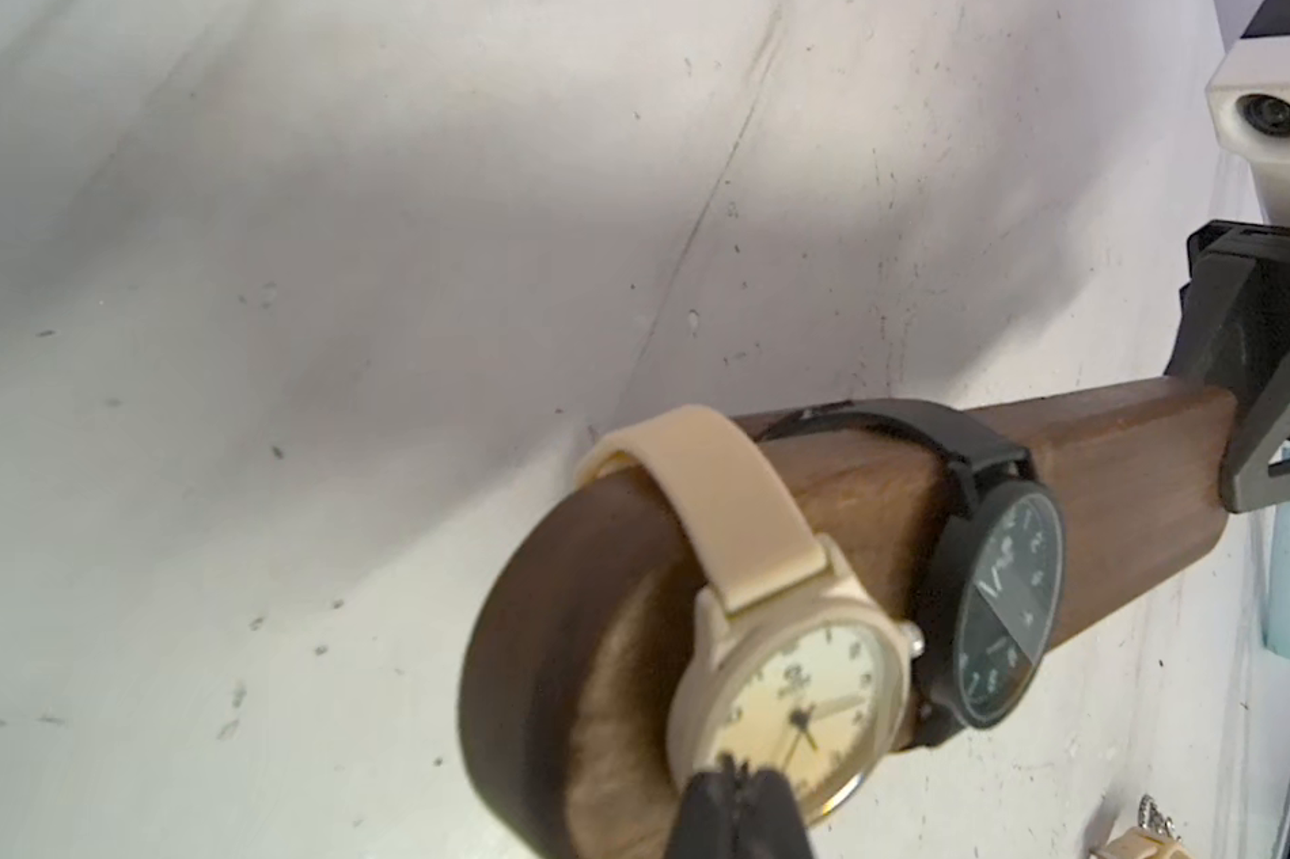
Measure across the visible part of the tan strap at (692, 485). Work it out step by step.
True size ≈ 3.0 cm
Edges: (626, 428), (801, 580)
Size in the image = √((801 - 626)² + (580 - 428)²) = 232 px
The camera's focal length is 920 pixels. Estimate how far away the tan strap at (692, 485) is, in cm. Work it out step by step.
Depth = focal length · true size / size in the image = 920 · 3.0 / 232 = 11.9 cm
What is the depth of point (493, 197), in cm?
19.7
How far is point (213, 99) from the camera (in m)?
0.159
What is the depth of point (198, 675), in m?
0.149
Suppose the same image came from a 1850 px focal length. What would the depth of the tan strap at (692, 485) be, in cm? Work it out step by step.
Depth = focal length · true size / size in the image = 1850 · 3.0 / 232 = 23.9 cm
